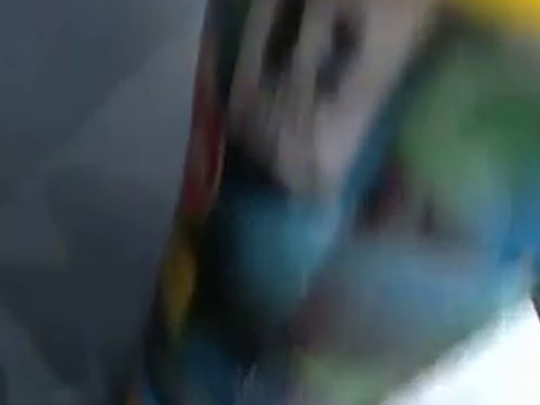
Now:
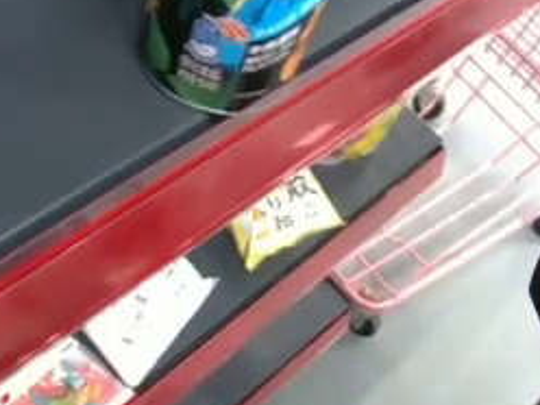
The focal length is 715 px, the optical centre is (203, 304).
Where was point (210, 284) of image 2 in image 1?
out of view
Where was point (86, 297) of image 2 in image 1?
out of view
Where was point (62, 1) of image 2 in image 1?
out of view
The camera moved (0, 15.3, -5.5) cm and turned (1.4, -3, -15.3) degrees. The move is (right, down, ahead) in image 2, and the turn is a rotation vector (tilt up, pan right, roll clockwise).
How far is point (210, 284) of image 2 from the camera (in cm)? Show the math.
Same point in image 1: out of view, so can't triangulate
Depth ≈ 71.6 cm
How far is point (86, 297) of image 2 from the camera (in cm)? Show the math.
Same point in image 1: out of view, so can't triangulate
Depth ≈ 26.7 cm
